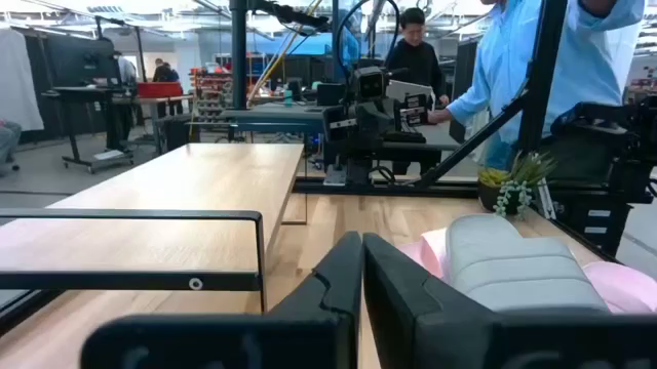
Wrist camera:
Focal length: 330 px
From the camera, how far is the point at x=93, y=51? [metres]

2.564 m.

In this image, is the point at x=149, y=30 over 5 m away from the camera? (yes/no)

No.

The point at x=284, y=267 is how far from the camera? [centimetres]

38.7 cm.

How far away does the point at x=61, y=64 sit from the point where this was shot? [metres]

2.564 m.

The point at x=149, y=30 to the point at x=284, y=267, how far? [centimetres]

345.1 cm.

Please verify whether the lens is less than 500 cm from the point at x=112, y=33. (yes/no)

Yes.

